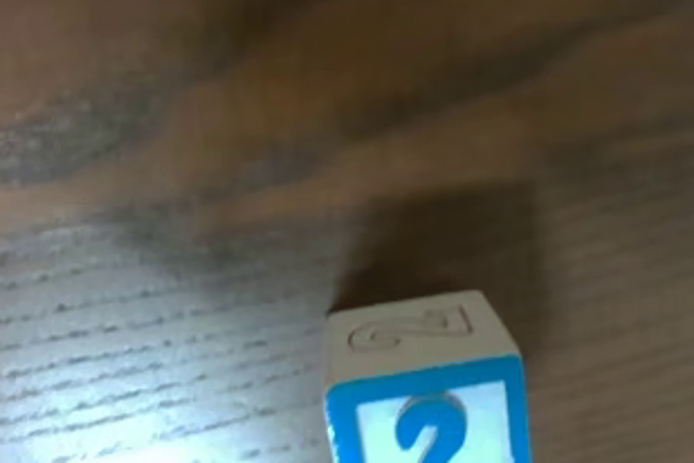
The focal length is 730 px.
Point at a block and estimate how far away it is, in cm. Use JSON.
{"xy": [427, 423], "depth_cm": 10.8}
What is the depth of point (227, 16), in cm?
11.8
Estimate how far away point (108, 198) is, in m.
0.124
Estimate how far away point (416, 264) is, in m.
0.133
